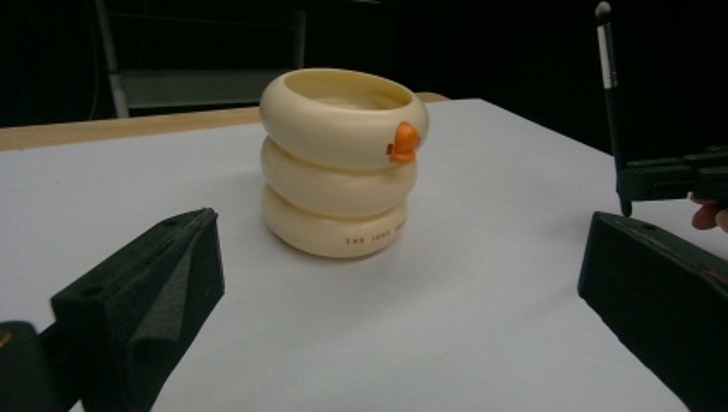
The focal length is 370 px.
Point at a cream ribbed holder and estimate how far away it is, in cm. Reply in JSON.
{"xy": [344, 119], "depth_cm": 19.2}
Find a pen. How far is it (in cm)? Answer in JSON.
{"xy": [610, 84], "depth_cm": 24.6}
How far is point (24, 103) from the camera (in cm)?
120.6
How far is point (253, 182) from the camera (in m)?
0.31
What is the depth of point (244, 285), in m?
0.21
